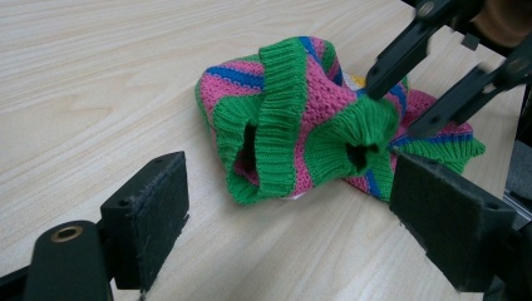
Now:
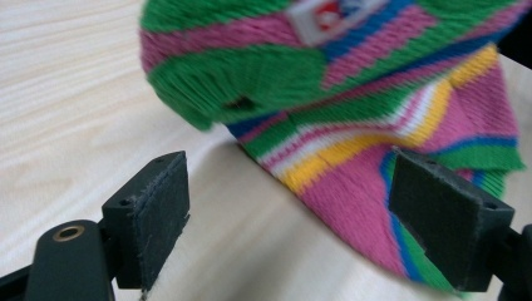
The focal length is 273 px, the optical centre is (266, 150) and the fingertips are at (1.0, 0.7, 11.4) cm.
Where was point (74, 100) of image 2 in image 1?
[111, 54]
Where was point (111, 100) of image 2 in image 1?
[140, 55]
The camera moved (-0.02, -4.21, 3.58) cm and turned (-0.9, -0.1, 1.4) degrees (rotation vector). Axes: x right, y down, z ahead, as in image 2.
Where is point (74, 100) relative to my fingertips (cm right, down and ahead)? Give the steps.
Same point in image 1: (111, 54)
Lens distortion: small
With the camera's turn undone = (111, 54) rotated by (0.9, 0.1, -1.4) degrees = (108, 53)
Parallax in y = 53 - 100 = -47 px
Pixels from centre = 53 - 150 = -97 px
Depth = (focal length * move down - pixels from centre * move ahead) / parallax = (273 * (-4.21) - (-97) * 3.58) / (-47) = (-1149.33 - (-347.26)) / (-47) = -802.07 / (-47) = 17.1 cm
Right of the camera = (x - centre x) * depth / focal length = (74 - 266) * 17.1 / 273 = -12.0 cm
Down from the camera = (y - centre y) * depth / focal length = (100 - 150) * 17.1 / 273 = -3.1 cm
From the fingertips = (right, down, depth) - fingertips = (-12.0, -3.1, 17.1) - (1.0, 0.7, 11.4) = (-13.0, -3.8, 5.7) cm
Between the fingers? no
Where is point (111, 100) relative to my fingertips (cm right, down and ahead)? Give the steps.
Same point in image 1: (140, 55)
Lens distortion: small
With the camera's turn undone = (140, 55) rotated by (0.9, 0.1, -1.4) degrees = (138, 53)
Parallax in y = 53 - 100 = -47 px
Pixels from centre = 53 - 150 = -97 px
Depth = (focal length * move down - pixels from centre * move ahead) / parallax = (273 * (-4.21) - (-97) * 3.58) / (-47) = (-1149.33 - (-347.26)) / (-47) = -802.07 / (-47) = 17.1 cm
Right of the camera = (x - centre x) * depth / focal length = (111 - 266) * 17.1 / 273 = -9.7 cm
Down from the camera = (y - centre y) * depth / focal length = (100 - 150) * 17.1 / 273 = -3.1 cm
From the fingertips = (right, down, depth) - fingertips = (-9.7, -3.1, 17.1) - (1.0, 0.7, 11.4) = (-10.7, -3.8, 5.7) cm
Between the fingers? no
